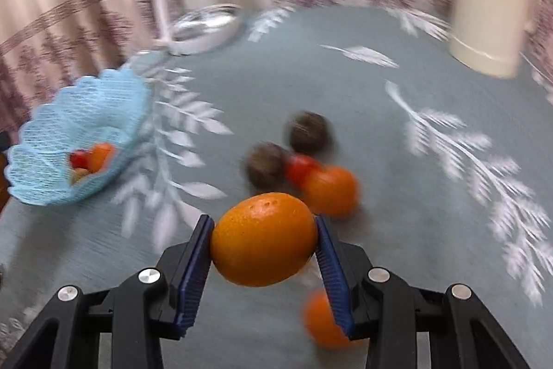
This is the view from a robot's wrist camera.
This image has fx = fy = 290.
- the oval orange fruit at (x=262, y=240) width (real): 4.3 cm
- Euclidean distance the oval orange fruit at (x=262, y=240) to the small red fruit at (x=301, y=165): 13.1 cm
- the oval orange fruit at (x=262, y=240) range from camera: 9.8 cm
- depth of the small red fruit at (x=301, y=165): 22.5 cm
